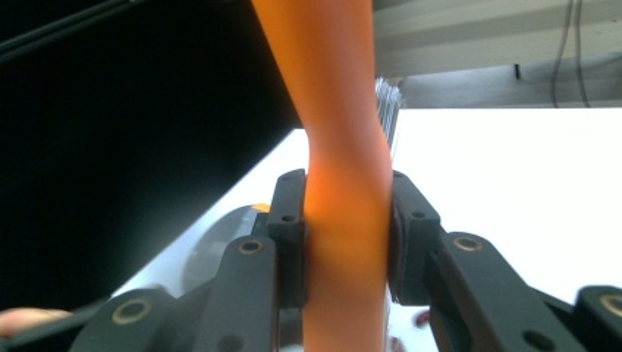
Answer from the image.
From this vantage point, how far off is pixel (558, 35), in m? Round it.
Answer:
Approx. 1.08 meters.
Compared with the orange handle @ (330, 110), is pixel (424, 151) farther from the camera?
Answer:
Yes.
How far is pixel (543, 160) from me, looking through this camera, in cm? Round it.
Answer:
Approx. 30 centimeters.
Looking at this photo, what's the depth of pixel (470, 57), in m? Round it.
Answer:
Approx. 1.30 meters.
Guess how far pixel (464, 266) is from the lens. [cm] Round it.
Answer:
Approx. 6 centimeters.
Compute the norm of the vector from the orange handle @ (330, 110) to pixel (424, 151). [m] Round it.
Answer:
Approx. 0.33 meters.
